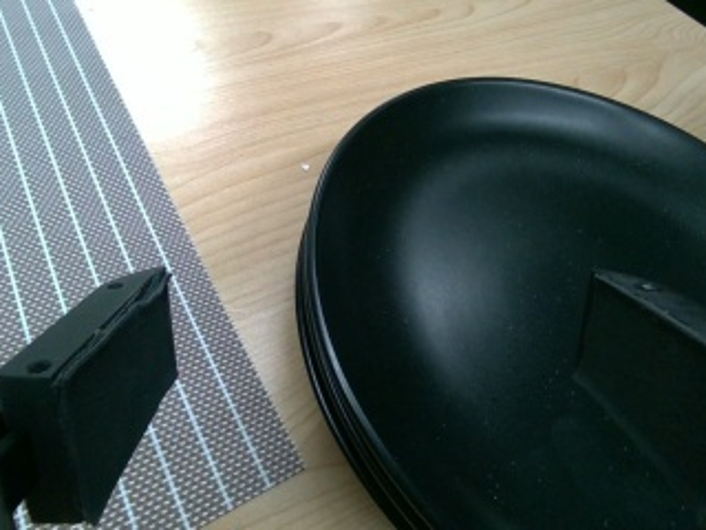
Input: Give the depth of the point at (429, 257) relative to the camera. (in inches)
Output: 7.2 in
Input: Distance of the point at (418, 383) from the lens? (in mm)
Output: 156 mm
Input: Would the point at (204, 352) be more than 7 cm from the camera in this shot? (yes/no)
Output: Yes
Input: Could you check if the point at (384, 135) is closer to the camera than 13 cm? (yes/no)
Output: No
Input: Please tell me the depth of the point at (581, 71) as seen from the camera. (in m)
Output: 0.342 m
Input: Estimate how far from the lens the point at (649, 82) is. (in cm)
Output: 35.0 cm
